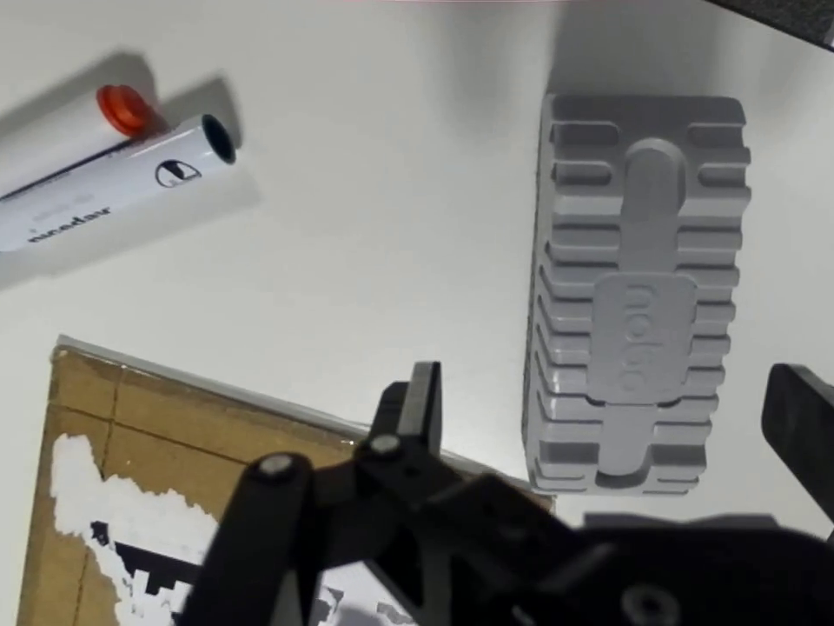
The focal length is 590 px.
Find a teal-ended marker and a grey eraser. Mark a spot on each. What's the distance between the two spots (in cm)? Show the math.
Teal-ended marker: pixel (106, 186), depth ≈ 19.9 cm
Grey eraser: pixel (635, 296), depth ≈ 17.0 cm
Gap in the image plane ≈ 17.4 cm
Depth gap = 19.9 - 17.0 = 2.9 cm
Distance = √(gap in the image plane² + depth gap²) = √(17.4² + 2.9²) = 17.6 cm
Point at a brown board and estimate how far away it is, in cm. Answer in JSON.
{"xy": [193, 426], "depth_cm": 24.4}
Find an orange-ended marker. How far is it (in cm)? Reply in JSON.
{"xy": [36, 151], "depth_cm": 19.8}
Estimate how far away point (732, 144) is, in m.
0.164
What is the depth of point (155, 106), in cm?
20.7
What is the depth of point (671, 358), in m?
0.176
